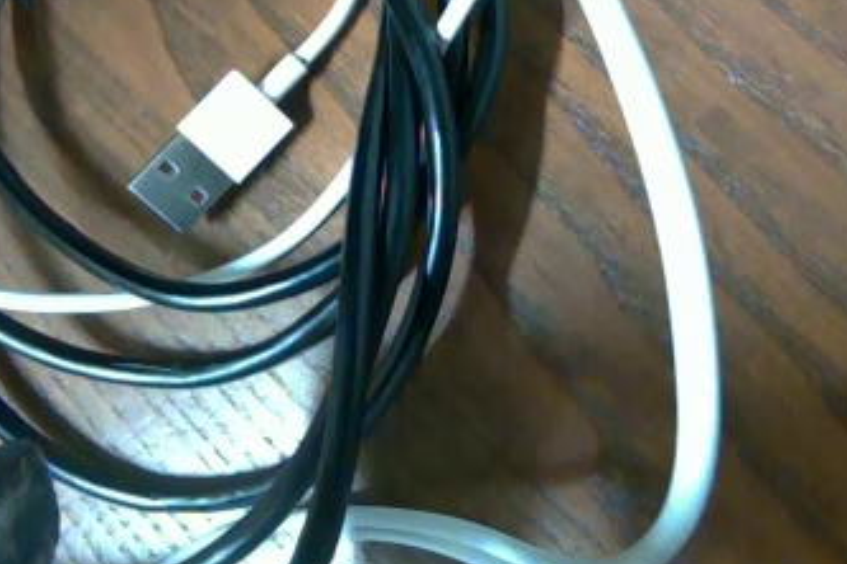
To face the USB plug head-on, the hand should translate 36 mm left and 28 mm up.
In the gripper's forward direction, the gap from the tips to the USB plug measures 61 mm.
